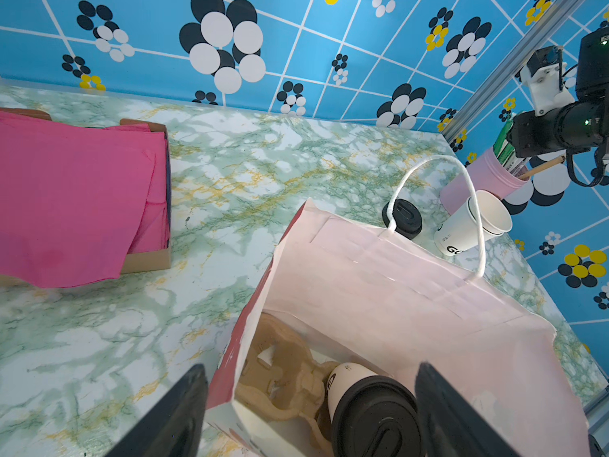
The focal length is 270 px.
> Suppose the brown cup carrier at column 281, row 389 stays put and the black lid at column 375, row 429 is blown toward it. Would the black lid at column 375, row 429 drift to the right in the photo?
no
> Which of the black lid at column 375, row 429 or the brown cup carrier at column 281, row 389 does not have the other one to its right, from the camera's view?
the black lid
